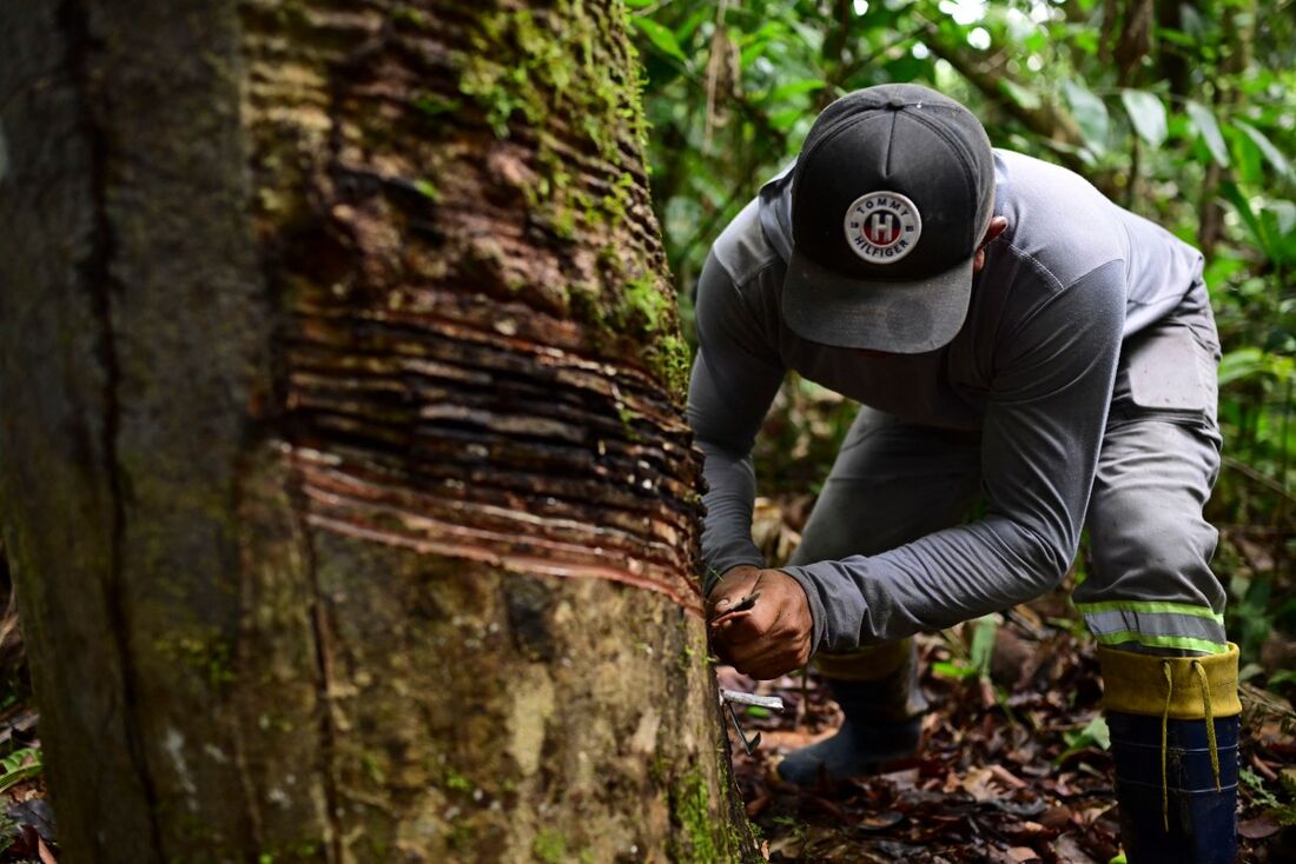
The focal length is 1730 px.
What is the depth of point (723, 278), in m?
1.727
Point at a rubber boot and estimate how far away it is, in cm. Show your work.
Location: (867, 715)
Endpoints: (812, 785), (916, 648)
Size in pixels = √((916 - 812)² + (785 - 648)²) = 172 px
Actual size ≈ 20.6 cm
Depth = focal length · actual size / size in pixels = 1730 · 20.6 / 172 = 207.2 cm
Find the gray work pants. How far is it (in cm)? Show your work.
Location: (1122, 505)
Endpoints: (818, 502), (1210, 486)
Size in pixels = √((1210 - 818)² + (502 - 486)²) = 392 px
Actual size ≈ 39.7 cm
Depth = focal length · actual size / size in pixels = 1730 · 39.7 / 392 = 175.2 cm
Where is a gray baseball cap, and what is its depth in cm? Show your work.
Location: (886, 219)
Endpoints: (858, 346), (916, 85)
Size in pixels = √((916 - 858)² + (346 - 85)²) = 267 px
Actual size ≈ 23.4 cm
Depth = focal length · actual size / size in pixels = 1730 · 23.4 / 267 = 151.6 cm
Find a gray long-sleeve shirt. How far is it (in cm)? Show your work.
Location: (957, 384)
Endpoints: (703, 551), (1187, 244)
Size in pixels = √((1187 - 703)² + (551 - 244)²) = 573 px
Actual size ≈ 53.1 cm
Depth = focal length · actual size / size in pixels = 1730 · 53.1 / 573 = 160.3 cm
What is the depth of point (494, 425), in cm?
113.1
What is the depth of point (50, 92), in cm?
109.5
